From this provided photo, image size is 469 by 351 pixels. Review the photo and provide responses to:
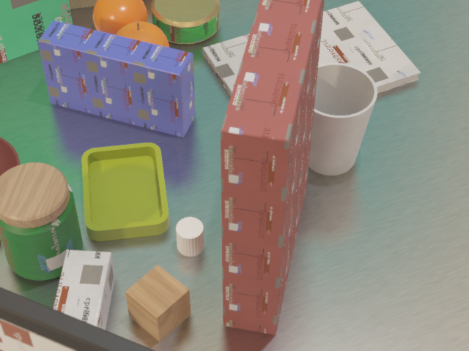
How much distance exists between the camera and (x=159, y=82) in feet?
3.267

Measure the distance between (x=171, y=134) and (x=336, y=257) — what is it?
0.244 m

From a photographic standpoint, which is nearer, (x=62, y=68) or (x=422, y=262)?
(x=422, y=262)

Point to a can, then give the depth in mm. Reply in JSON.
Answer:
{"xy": [186, 19], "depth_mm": 1132}

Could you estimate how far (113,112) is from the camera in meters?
1.058

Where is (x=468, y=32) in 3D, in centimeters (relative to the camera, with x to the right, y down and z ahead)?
(29.4, -18.0, 117.1)

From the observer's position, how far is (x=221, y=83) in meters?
1.109

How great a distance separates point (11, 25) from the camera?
1.100 meters

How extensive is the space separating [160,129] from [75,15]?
0.781ft

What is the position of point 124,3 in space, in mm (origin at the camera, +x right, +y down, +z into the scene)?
(-132, -206, 1114)

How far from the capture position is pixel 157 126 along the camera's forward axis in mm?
1050

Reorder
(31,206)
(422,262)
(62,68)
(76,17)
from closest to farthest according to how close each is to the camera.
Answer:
(31,206)
(422,262)
(62,68)
(76,17)

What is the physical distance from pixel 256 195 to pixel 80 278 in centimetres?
23.1

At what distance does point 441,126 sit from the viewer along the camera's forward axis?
3.486 feet

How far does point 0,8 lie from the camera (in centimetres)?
107.6

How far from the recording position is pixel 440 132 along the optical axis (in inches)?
41.59

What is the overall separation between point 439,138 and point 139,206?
0.346 meters

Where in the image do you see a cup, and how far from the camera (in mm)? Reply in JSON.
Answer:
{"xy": [340, 131], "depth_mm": 948}

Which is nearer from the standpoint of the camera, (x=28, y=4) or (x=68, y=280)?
(x=68, y=280)
